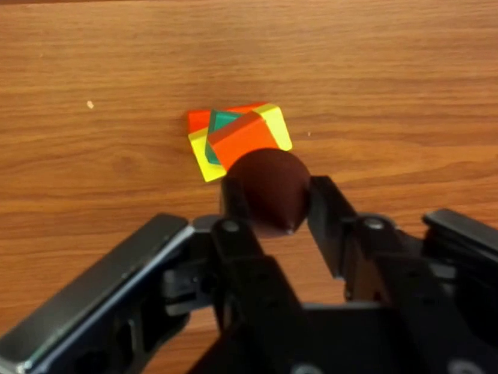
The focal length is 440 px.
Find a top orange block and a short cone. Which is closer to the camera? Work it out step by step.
Top orange block: at (242, 139), depth ~ 21.8 cm
Short cone: at (274, 179), depth ~ 17.0 cm
Compare the depths: 17.0 < 21.8
Answer: short cone
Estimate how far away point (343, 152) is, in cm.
33.8
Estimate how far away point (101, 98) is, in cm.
31.9
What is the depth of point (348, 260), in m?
0.128
